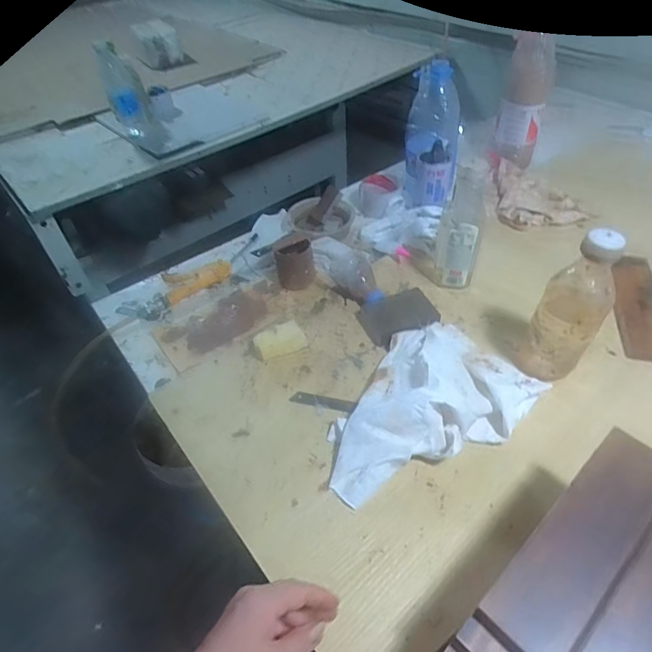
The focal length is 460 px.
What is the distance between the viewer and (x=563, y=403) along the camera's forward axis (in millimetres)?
585

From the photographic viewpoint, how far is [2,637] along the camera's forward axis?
4.256 ft

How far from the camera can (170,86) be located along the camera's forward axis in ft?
4.331

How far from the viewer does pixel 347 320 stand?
71.1cm

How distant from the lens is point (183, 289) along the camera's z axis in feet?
2.547

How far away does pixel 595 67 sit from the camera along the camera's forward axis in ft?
3.646

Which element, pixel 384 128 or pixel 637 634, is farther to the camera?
pixel 384 128

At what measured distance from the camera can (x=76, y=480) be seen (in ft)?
4.551

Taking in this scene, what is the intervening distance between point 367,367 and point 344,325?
0.290ft

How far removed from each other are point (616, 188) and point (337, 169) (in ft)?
4.439

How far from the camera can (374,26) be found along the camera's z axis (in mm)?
1712

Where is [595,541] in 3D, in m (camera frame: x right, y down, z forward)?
(0.210, 0.168, 0.359)

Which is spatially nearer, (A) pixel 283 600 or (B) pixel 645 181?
(A) pixel 283 600

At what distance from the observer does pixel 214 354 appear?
0.685 metres

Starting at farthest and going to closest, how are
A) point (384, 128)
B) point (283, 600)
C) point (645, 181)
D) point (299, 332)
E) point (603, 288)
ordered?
1. point (384, 128)
2. point (645, 181)
3. point (299, 332)
4. point (603, 288)
5. point (283, 600)

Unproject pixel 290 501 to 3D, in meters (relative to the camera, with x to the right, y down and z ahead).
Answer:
(-0.041, 0.198, 0.520)

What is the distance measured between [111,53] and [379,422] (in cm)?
108.3

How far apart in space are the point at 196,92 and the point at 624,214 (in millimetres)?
1169

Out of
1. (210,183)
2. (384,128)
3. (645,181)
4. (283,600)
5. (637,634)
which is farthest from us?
(384,128)

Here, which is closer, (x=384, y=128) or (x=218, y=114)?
(x=218, y=114)

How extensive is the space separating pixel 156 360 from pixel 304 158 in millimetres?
1454

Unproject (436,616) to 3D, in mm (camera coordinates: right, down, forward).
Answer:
(105, 276, 437)

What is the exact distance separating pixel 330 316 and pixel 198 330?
0.208 meters
